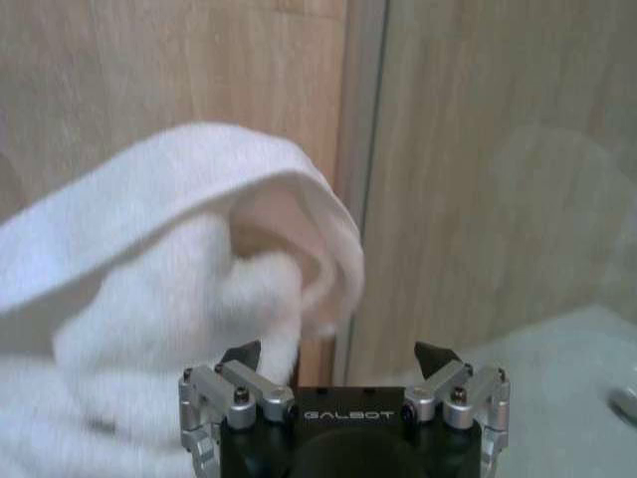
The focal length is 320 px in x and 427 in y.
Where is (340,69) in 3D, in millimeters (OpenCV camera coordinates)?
(21, -152, 373)

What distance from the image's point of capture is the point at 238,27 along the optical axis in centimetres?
32.8

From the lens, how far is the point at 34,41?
0.921 feet

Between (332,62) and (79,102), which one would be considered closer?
(79,102)

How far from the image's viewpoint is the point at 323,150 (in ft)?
1.309

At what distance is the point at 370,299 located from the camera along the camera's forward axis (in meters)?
0.462

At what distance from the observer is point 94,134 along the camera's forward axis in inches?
12.42

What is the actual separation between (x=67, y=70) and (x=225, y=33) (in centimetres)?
14.6

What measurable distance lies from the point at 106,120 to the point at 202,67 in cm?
10.2

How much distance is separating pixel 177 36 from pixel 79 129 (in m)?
0.118

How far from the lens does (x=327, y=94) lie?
1.241ft

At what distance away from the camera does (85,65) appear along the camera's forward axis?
297mm

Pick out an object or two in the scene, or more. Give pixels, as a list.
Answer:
- towel [168, 299]

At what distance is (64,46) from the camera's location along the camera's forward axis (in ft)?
0.945

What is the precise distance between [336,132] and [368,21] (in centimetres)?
9.8

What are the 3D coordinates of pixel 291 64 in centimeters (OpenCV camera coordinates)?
(-3.5, -14.8, 35.5)
